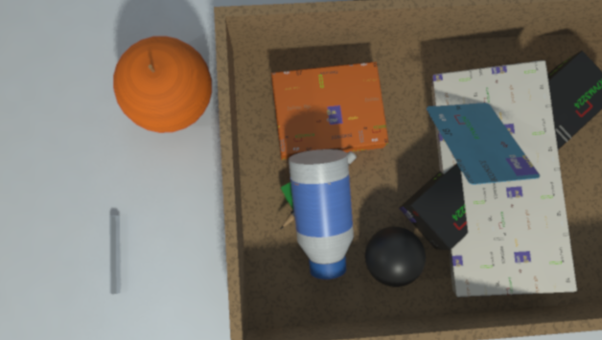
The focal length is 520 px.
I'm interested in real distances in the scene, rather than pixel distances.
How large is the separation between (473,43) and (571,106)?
0.340ft

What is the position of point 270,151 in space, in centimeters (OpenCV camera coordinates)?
(-2.6, -1.6, 45.4)

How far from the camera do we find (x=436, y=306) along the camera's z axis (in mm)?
442

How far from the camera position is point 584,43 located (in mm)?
481

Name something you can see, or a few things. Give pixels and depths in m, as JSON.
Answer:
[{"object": "card", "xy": [481, 144], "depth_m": 0.381}, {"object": "box", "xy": [329, 109], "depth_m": 0.435}]

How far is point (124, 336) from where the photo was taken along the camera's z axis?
1.413 ft

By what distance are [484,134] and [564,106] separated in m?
0.092

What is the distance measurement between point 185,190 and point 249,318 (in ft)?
0.401

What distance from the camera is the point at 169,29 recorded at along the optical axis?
0.468m

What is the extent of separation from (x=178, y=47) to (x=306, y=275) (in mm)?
213

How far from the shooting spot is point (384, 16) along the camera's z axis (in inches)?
16.30

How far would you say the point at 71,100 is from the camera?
45.6cm

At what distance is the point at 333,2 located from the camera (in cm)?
39.9

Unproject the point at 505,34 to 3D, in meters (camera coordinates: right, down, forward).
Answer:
(0.187, -0.123, 0.472)

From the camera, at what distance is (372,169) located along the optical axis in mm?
456
